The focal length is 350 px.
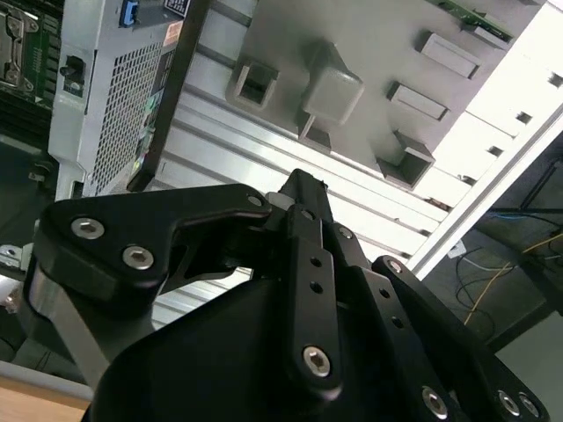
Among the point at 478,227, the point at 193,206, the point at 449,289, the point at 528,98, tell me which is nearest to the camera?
the point at 193,206

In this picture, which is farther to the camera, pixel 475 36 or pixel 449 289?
pixel 449 289

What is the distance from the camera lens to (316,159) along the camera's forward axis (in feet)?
1.240

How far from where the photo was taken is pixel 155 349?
0.061 metres

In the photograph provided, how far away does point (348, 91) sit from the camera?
0.198m

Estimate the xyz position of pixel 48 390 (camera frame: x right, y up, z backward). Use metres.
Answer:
(-0.595, -0.469, -0.885)

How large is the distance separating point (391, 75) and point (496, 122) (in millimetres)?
125

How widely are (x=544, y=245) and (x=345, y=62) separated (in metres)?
1.483

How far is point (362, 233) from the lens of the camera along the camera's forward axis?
42.8 centimetres

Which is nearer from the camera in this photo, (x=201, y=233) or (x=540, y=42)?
(x=201, y=233)

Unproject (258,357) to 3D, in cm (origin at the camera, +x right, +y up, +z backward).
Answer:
(-0.4, -3.0, -6.9)

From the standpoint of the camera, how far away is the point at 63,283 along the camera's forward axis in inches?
2.86

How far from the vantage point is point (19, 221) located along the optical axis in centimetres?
27.7

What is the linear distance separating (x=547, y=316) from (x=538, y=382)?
11.38 inches

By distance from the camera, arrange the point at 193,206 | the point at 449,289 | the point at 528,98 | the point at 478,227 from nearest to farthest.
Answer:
the point at 193,206 → the point at 528,98 → the point at 478,227 → the point at 449,289

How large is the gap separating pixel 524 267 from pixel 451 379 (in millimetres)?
1585

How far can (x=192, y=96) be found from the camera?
346mm

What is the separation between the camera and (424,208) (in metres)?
0.407

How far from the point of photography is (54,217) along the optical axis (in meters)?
0.073

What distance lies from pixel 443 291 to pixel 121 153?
5.305 ft

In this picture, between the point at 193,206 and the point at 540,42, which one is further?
the point at 540,42

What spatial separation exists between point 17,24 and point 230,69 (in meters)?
0.185

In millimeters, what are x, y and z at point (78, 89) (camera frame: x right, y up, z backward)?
(-105, 62, -179)
